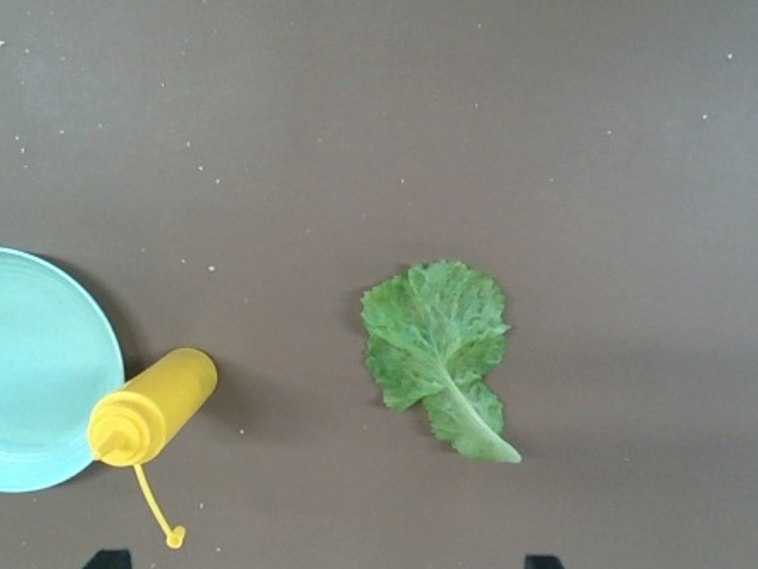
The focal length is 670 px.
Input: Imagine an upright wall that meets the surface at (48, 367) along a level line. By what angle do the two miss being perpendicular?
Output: 2 degrees.
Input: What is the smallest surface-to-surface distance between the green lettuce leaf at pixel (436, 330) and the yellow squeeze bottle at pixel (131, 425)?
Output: 11.7cm.
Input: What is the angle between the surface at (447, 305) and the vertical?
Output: 78 degrees.
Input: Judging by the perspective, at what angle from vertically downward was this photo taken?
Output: 7 degrees.
